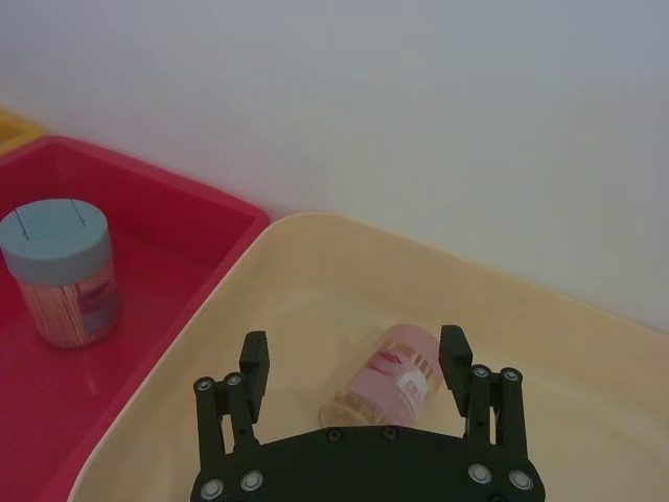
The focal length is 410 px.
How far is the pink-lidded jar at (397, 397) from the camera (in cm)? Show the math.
Actual size: about 4.1 cm
Endpoints: (362, 367), (418, 414)
Apparent size = sqrt((418 - 362)^2 + (414 - 367)^2) = 73 px
Distance = focal length * actual size / apparent size = 410 * 4.1 / 73 = 23.0 cm
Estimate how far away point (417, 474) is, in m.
0.098
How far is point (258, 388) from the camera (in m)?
0.147
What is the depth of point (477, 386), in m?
0.143
